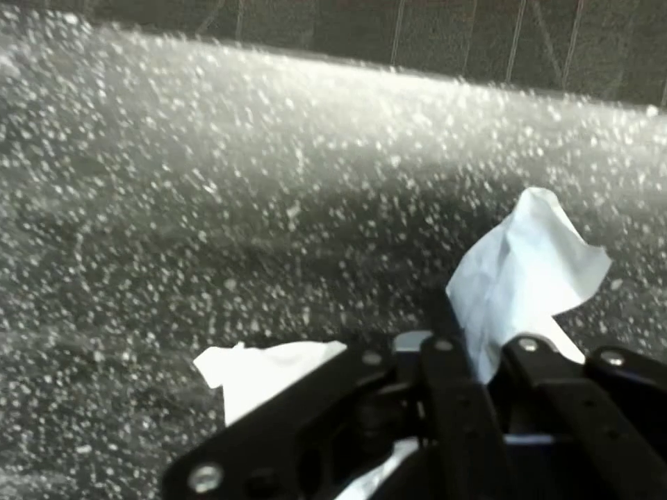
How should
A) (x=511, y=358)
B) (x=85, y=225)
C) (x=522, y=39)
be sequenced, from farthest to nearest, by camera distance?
(x=522, y=39), (x=85, y=225), (x=511, y=358)

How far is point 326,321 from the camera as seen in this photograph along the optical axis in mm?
208

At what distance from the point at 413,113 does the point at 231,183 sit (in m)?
0.07

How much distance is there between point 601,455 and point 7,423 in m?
0.24

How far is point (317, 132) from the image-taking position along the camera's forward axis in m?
0.20

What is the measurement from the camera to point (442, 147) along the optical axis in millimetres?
191

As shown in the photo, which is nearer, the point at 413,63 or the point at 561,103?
the point at 561,103

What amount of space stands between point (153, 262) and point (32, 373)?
0.07m

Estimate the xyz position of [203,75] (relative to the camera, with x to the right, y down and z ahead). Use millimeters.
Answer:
(-49, -66, 196)

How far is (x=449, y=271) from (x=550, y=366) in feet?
0.28

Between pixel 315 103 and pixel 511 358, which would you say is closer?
pixel 511 358

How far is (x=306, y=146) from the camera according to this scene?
196 mm

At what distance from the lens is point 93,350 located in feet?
0.72

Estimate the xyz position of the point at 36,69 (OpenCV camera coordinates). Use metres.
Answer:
(-0.113, -0.069, 0.202)

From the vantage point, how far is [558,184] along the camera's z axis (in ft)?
0.62

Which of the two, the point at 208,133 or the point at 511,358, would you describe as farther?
the point at 208,133

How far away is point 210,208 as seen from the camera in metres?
0.20

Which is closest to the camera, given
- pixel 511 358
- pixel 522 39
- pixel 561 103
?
pixel 511 358

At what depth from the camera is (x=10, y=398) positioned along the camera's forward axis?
9.01 inches

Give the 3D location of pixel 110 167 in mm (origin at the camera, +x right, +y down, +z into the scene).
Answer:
(-87, -33, 206)

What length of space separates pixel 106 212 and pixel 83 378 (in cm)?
7.3

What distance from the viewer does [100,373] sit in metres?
0.22

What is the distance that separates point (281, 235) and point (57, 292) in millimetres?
97
